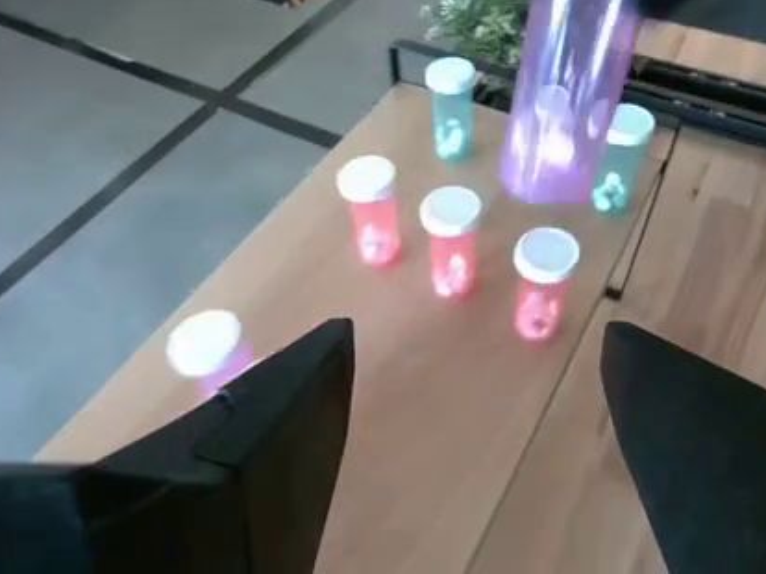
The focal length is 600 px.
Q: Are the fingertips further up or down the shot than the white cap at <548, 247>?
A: Down.
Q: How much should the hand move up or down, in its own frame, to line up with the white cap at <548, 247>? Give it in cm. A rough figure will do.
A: 3 cm down.
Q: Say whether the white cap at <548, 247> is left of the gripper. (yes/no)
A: No.
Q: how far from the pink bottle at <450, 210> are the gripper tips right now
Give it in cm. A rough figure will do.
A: 17 cm.
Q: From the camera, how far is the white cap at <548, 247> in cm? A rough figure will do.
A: 26 cm.
